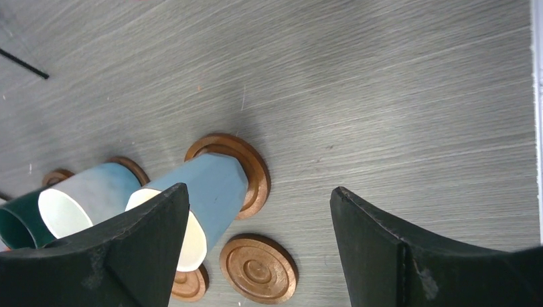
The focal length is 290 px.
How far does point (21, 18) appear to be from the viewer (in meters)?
0.364

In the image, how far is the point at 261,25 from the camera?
27.1 cm

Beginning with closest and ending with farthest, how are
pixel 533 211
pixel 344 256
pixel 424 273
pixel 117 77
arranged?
pixel 424 273, pixel 344 256, pixel 533 211, pixel 117 77

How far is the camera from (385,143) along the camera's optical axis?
0.274m

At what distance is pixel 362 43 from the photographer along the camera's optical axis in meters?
0.249

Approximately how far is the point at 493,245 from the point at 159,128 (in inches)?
14.87

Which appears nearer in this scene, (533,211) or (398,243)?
(398,243)

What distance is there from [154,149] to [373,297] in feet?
1.113

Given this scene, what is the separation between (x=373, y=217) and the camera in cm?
9.8

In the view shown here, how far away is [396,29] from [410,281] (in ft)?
0.736

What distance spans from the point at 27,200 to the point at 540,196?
0.593m

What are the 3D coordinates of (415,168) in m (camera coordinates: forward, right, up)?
(0.273, 0.135, -0.014)

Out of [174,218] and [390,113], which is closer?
[174,218]

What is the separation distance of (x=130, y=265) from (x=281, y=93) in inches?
9.10

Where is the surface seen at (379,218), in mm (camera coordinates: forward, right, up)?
(98, 36, -22)

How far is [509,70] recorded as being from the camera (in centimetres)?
22.3

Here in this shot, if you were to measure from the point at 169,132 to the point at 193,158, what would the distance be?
3.24 inches

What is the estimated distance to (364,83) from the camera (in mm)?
260

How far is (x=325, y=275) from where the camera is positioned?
35.7 cm

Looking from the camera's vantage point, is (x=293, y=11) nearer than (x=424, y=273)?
No

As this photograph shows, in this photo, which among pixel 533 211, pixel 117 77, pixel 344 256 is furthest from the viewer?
pixel 117 77

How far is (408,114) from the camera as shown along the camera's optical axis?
0.258 meters

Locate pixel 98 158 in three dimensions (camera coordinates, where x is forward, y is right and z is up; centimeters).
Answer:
(41.6, -25.3, -0.8)
